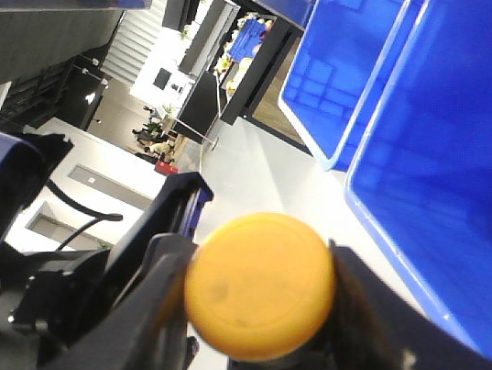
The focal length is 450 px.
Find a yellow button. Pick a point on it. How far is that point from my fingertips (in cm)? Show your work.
Where the fingertips would meet: pixel (260, 284), depth: about 11.7 cm
Yellow button: pixel (261, 278), depth: about 9.7 cm
Ahead = object depth - fingertip depth = 9.7 - 11.7 = -2.0 cm
Right of the fingertips: about 0.0 cm
Down from the fingertips: about -0.7 cm
Distance = sqrt(ahead^2 + right^2 + down^2) = sqrt((-2.0)^2 + 0.0^2 + (-0.7)^2) = 2.1 cm
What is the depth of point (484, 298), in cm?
31.6
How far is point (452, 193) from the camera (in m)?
0.475
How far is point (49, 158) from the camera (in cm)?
18.1
